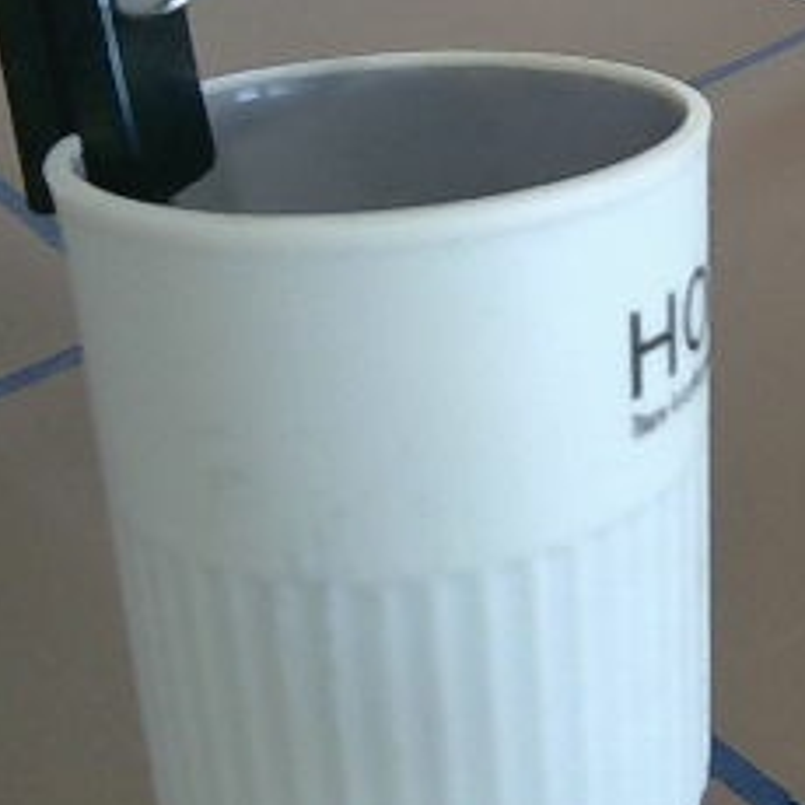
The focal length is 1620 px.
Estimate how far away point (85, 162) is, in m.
0.238
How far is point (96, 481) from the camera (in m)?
0.507
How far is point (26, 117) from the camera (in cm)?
24.2
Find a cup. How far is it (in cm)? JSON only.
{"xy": [397, 358], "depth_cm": 20.0}
